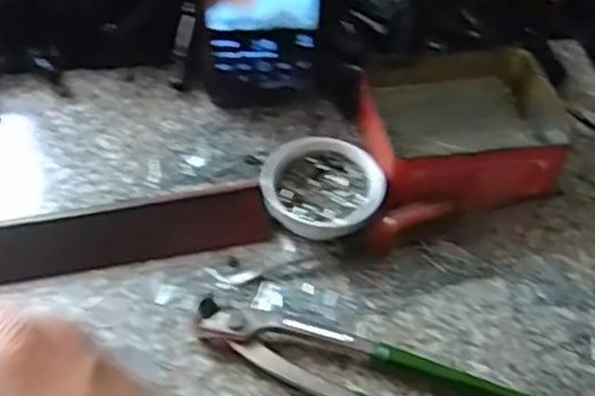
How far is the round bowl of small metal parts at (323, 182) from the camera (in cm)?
48.8
